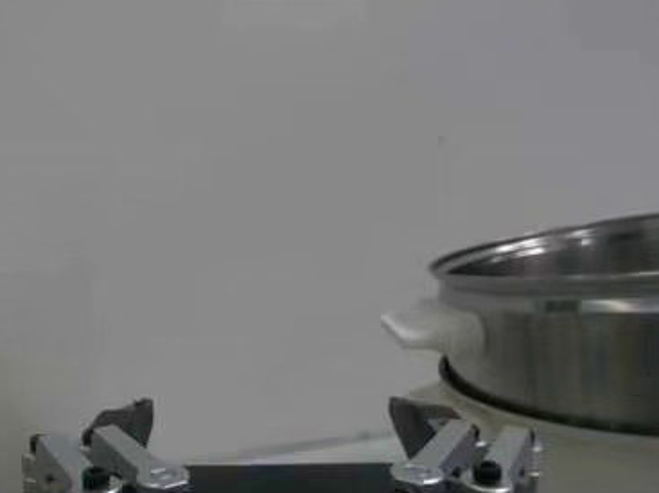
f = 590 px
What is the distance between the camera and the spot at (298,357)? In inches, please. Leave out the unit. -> 27.1
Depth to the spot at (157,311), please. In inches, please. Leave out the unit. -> 26.4
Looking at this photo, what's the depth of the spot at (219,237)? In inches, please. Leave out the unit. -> 26.5
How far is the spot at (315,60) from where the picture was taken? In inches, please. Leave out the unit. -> 26.4
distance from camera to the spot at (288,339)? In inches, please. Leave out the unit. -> 27.0
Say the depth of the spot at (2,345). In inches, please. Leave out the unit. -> 25.8
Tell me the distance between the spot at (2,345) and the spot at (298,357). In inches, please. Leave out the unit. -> 14.1
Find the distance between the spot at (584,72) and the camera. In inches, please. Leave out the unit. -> 27.5
